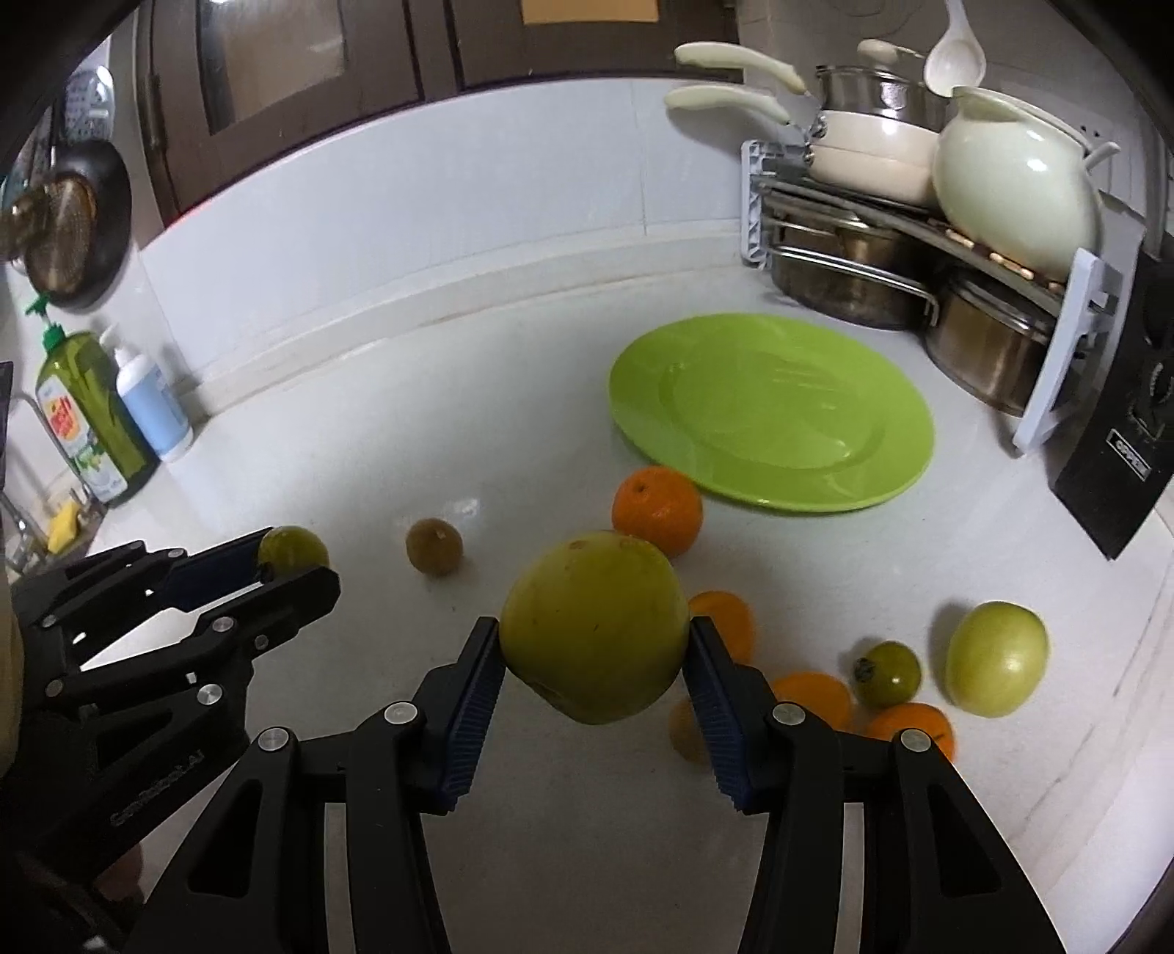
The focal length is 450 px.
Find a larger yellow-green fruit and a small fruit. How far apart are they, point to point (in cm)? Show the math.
Larger yellow-green fruit: pixel (596, 621), depth ~ 9.8 cm
Small fruit: pixel (658, 501), depth ~ 19.3 cm
Offset in the image plane ~ 3.8 cm
Depth offset = 19.3 - 9.8 = 9.5 cm
Straight-line distance = sqrt(offset in the image plane**2 + depth offset**2) = sqrt(3.8**2 + 9.5**2) = 10.2 cm
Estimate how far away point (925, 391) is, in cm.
28.8
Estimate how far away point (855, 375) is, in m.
0.287
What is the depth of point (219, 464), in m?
0.331
